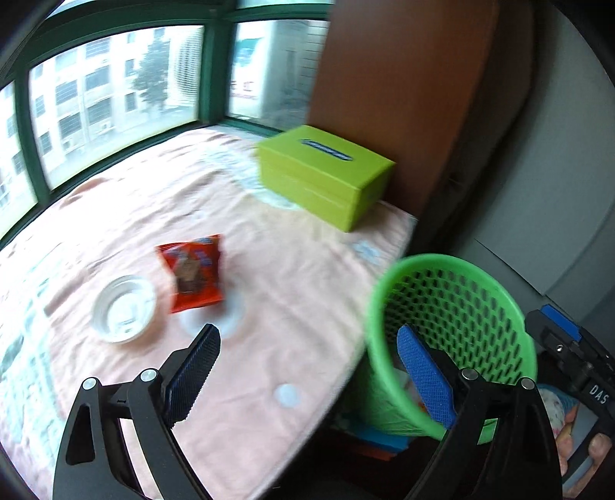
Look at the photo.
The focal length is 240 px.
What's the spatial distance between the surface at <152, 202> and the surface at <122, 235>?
9.4 cm
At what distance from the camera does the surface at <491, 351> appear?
28.1 cm
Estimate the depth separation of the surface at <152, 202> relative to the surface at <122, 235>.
6.3 cm
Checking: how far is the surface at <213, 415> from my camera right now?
17.7 cm
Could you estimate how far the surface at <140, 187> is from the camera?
39.2 cm
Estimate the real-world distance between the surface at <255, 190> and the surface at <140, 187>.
25.9 cm
